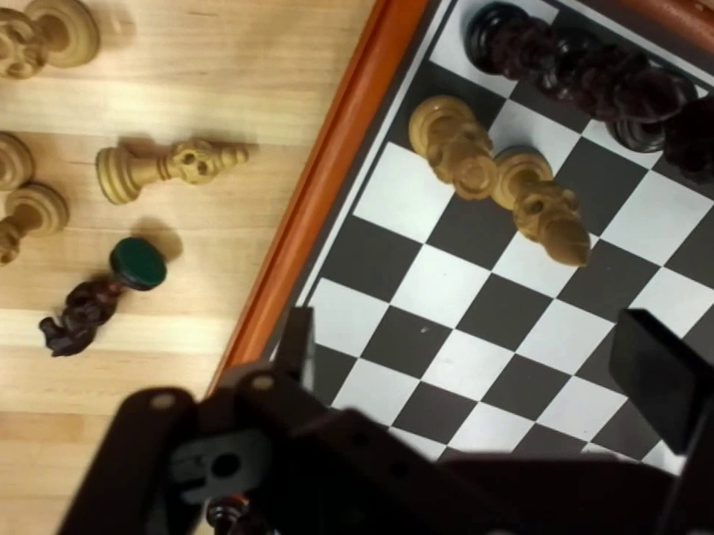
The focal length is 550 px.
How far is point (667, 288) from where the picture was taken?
0.932 ft

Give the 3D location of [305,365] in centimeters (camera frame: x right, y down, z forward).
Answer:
(-1.2, 2.3, 12.7)

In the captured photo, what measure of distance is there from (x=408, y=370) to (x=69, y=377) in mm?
205

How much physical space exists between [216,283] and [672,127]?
0.227 metres

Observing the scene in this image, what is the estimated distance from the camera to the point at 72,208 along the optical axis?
282 millimetres

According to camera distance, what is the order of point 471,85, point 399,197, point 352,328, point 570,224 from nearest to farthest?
point 570,224 → point 471,85 → point 399,197 → point 352,328

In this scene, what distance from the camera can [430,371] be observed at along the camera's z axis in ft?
1.005

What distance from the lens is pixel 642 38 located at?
9.37 inches

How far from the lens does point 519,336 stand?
296mm

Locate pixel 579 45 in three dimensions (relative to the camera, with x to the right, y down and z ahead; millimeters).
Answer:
(95, -94, 231)

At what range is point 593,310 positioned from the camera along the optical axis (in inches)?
11.39

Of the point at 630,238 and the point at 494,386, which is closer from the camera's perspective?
the point at 630,238

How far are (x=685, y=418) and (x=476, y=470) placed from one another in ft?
0.211

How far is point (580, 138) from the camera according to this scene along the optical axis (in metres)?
0.247

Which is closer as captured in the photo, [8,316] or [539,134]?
[539,134]

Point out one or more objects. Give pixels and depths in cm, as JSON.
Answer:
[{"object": "white rook", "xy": [457, 152], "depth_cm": 18.6}, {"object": "white bishop", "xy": [550, 215], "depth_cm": 19.7}]

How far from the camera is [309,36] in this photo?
0.243m
